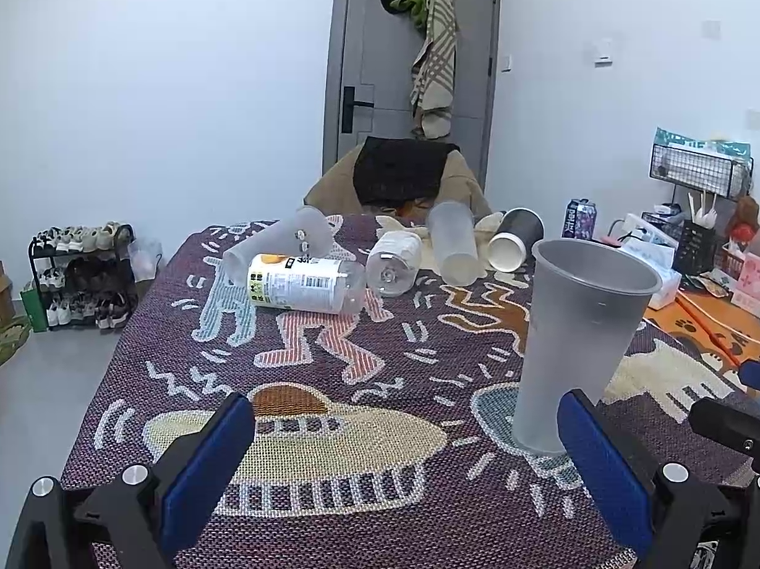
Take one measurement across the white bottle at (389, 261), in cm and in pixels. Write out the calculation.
Physical size ≈ 6.5 cm
Opposite edges: (369, 255), (417, 271)
Apparent size = sqrt((417 - 369)^2 + (271 - 255)^2) = 51 px
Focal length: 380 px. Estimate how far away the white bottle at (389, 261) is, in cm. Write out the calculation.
Distance from the camera = focal length * physical size / apparent size = 380 * 6.5 / 51 = 48.4 cm
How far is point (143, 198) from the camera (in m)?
1.57
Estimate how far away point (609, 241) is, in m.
0.86
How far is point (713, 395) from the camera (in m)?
0.31
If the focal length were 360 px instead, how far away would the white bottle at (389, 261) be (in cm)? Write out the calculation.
Distance from the camera = focal length * physical size / apparent size = 360 * 6.5 / 51 = 45.9 cm
